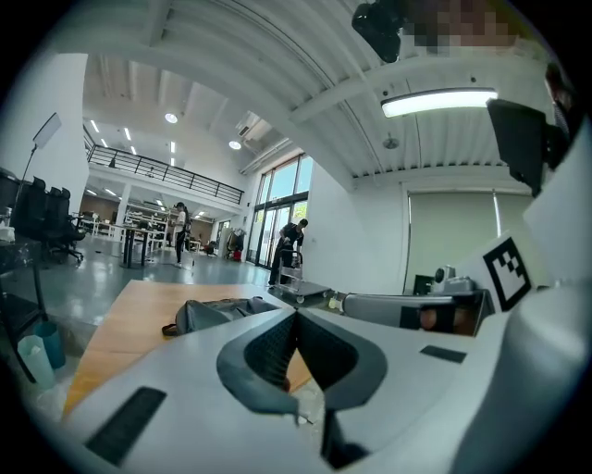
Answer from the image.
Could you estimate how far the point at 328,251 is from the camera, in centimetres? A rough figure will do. 311 cm
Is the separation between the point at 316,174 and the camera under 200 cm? no
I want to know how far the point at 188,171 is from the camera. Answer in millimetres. 4864 mm
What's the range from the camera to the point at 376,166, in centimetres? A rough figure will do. 225 cm
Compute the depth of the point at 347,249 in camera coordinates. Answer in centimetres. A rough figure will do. 282 cm
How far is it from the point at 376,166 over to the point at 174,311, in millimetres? 3251 mm
